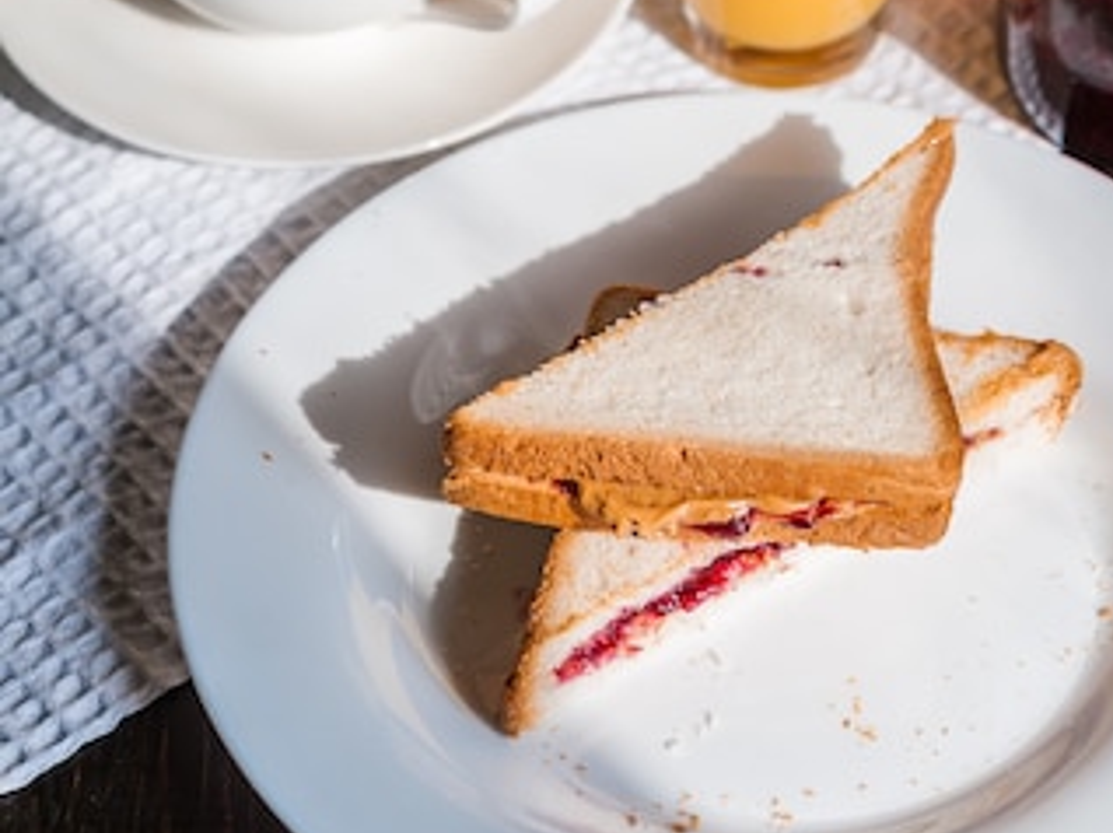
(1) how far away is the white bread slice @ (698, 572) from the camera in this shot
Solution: 96.7 centimetres
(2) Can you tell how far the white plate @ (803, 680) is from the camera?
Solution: 95.7 centimetres
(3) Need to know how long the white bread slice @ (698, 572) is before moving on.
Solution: 14.2 centimetres
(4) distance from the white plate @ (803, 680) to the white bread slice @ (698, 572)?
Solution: 3.3 centimetres
